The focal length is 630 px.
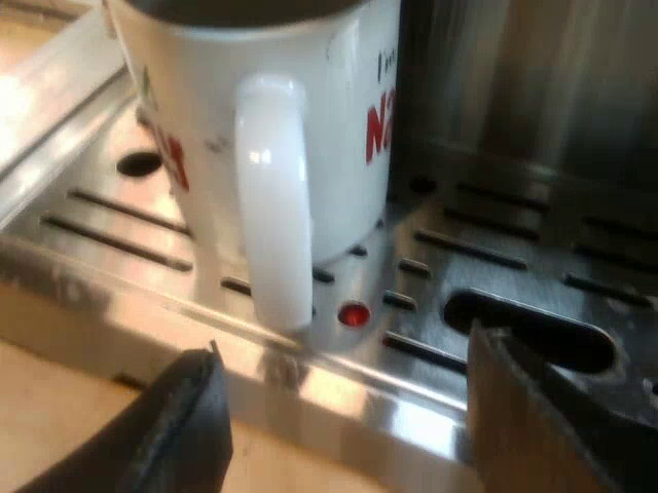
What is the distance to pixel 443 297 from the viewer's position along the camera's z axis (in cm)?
21.7

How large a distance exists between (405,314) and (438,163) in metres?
0.08

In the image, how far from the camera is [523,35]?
21.6 cm

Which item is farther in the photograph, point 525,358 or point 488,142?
point 488,142

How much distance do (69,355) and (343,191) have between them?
13.6 centimetres

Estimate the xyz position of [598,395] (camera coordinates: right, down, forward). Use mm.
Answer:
(78, 42, 190)

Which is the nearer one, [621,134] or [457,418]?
[457,418]

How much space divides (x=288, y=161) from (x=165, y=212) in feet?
0.38

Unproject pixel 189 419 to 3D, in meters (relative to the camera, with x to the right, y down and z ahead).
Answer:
(-0.023, 0.025, 0.097)

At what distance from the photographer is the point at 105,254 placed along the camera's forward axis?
233mm

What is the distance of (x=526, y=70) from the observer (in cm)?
22.5

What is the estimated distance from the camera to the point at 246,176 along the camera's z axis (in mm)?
144

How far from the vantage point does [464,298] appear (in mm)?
219

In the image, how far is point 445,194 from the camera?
0.25 meters

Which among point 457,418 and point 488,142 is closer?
point 457,418

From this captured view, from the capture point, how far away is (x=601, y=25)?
202 mm

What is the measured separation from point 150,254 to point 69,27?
0.598 ft
